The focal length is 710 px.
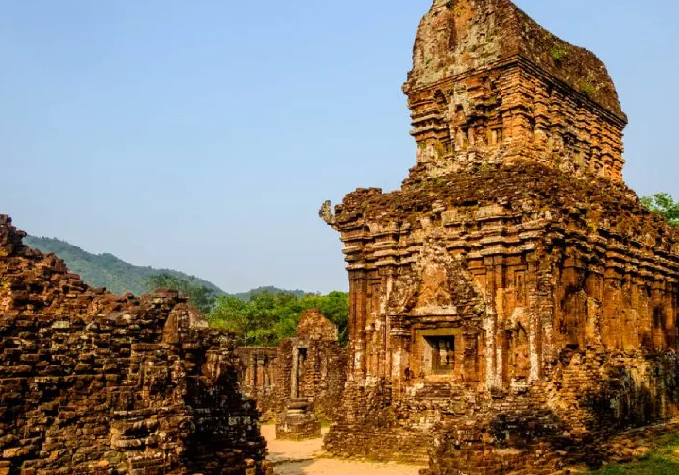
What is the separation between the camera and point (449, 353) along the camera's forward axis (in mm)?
16184

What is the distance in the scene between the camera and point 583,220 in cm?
1542

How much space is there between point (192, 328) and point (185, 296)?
54 centimetres

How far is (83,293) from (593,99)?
47.0 feet

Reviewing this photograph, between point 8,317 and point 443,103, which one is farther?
point 443,103

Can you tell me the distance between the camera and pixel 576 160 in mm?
18694

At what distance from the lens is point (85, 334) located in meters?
9.00

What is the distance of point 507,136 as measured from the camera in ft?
55.3

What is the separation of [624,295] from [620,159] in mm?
5395

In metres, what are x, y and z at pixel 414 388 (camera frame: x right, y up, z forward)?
(1.68, -3.39, 15.95)

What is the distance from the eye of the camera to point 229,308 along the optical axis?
5731 cm

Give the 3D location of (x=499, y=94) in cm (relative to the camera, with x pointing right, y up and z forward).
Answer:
(386, 345, 1711)

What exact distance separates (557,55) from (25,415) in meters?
15.2

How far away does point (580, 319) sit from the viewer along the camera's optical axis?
15.0 m

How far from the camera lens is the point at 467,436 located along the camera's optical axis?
10982 millimetres

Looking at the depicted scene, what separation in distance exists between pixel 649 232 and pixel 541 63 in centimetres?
521

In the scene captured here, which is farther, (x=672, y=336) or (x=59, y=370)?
(x=672, y=336)

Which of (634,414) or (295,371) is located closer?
(634,414)

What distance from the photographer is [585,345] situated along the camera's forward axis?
1502cm

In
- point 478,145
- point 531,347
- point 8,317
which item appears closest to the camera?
point 8,317

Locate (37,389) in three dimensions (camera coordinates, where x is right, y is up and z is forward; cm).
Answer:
(-348, -176, 838)

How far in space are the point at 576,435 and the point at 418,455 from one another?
3310 millimetres

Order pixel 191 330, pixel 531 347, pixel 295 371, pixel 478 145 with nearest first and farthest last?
pixel 191 330
pixel 531 347
pixel 478 145
pixel 295 371
